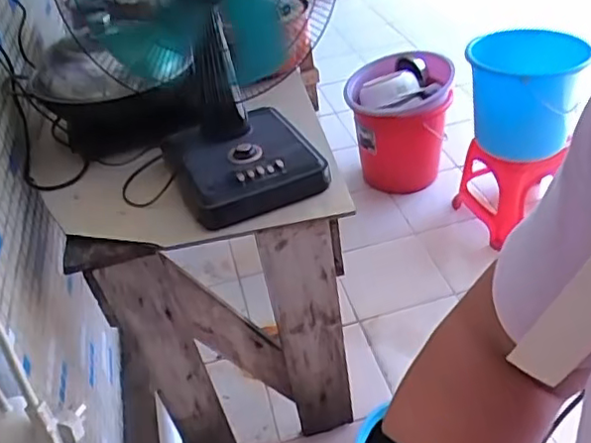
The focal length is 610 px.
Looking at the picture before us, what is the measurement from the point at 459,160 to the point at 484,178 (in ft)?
0.856

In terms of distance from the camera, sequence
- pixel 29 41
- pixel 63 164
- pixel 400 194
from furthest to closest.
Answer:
pixel 400 194
pixel 29 41
pixel 63 164

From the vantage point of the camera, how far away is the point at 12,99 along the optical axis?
127.8 centimetres

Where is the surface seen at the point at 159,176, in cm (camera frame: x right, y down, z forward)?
(-26.1, -8.6, 118.2)

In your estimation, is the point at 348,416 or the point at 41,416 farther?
the point at 348,416

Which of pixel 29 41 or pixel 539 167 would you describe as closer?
pixel 29 41

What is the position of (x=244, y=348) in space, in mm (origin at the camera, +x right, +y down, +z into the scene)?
(-107, 267, 1305)

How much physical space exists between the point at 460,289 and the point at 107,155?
1111mm

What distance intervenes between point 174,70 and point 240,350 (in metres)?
0.586

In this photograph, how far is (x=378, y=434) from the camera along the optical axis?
390mm

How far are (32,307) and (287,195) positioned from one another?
1.637ft

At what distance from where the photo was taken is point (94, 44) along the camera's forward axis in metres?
1.081

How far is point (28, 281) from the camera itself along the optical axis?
3.742ft

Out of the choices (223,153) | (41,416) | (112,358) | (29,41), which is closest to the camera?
(41,416)

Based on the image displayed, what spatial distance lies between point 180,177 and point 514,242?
2.880 feet

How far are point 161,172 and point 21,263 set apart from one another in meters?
0.299

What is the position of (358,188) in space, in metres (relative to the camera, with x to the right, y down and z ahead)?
(0.242, -0.126, 2.343)

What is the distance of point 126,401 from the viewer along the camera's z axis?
5.529 ft

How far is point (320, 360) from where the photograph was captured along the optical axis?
4.537 ft

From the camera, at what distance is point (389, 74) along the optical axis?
228.7cm

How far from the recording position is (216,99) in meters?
1.008

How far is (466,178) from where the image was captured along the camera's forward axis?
7.357 feet

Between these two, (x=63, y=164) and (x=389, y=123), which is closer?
(x=63, y=164)
